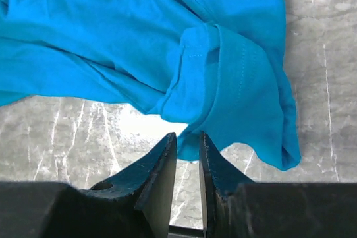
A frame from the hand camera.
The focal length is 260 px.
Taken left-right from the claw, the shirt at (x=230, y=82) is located 27 mm to the right.
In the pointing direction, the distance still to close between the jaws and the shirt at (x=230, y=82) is 36 mm.
